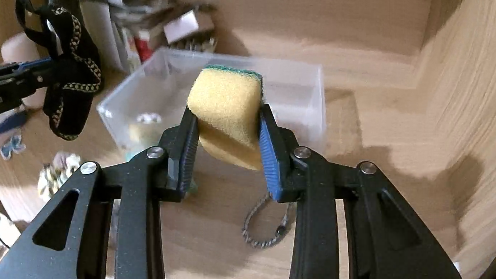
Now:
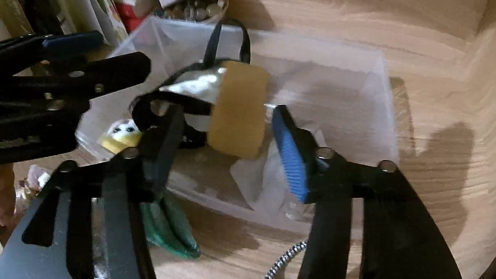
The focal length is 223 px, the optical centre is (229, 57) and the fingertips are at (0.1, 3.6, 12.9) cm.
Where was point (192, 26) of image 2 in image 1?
[191, 55]
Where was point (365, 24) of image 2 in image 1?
[321, 53]
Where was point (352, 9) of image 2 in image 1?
[309, 42]
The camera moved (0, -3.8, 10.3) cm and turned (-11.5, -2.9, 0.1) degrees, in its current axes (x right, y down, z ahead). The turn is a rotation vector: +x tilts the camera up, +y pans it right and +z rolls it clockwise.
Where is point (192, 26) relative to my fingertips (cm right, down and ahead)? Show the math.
Match in image 1: (191, 55)
Lens distortion: small
Corrected for the turn = (191, 55) rotated by (11.5, 2.9, -0.1) degrees = (202, 10)
Parallax in y = 10 − 26 = -16 px
Pixels from centre = 10 − 57 = -47 px
Depth = (focal length × move down − pixels from centre × move ahead) / parallax = (223 × (-3.8) − (-47) × 10.3) / (-16) = (-847.4 − (-484.1)) / (-16) = -363.3 / (-16) = 22.7 cm
Right of the camera = (x − centre x) × depth / focal length = (192 − 229) × 22.7 / 223 = -3.8 cm
Down from the camera = (y − centre y) × depth / focal length = (26 − 57) × 22.7 / 223 = -3.2 cm
Offset = (right, down, depth) − fingertips = (-3.8, -3.2, 22.7) − (0.1, 3.6, 12.9) = (-3.9, -6.8, 9.8) cm
Would the fingertips close on that exact spot? no
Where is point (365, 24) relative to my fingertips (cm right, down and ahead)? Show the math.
Match in image 1: (321, 53)
Lens distortion: too large to triangulate
Estimated depth ≈ 27.7 cm
Right of the camera ≈ 19.8 cm
Down from the camera ≈ -4.9 cm
Offset = (right, down, depth) − fingertips = (19.8, -4.9, 27.7) − (0.1, 3.6, 12.9) = (19.7, -8.5, 14.8) cm
Would the fingertips close on that exact spot? no
